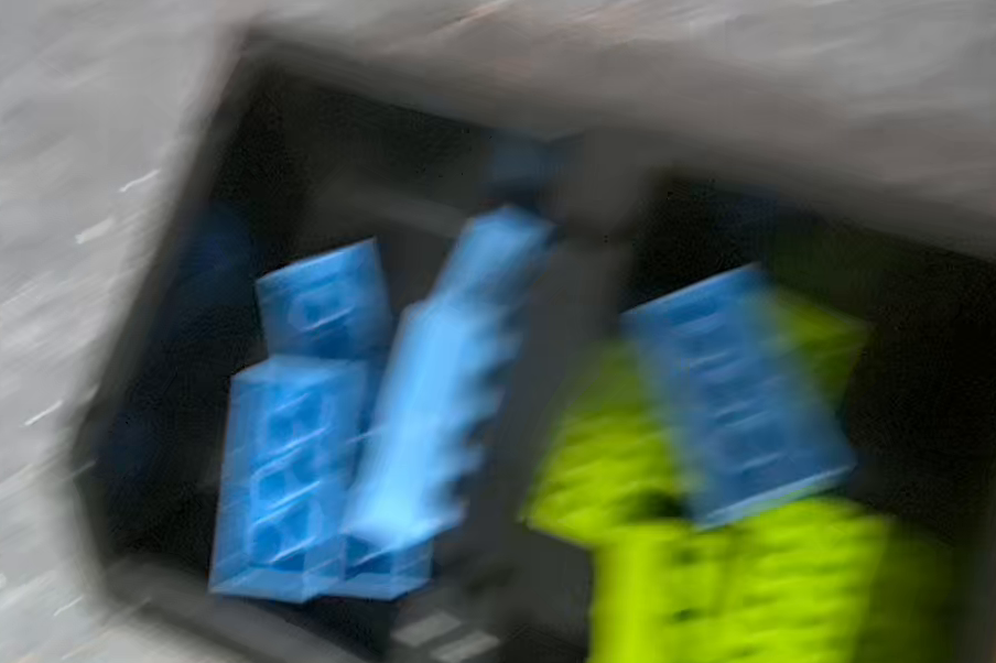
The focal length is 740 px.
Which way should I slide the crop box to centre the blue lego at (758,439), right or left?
right
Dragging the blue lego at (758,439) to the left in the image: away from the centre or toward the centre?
toward the centre
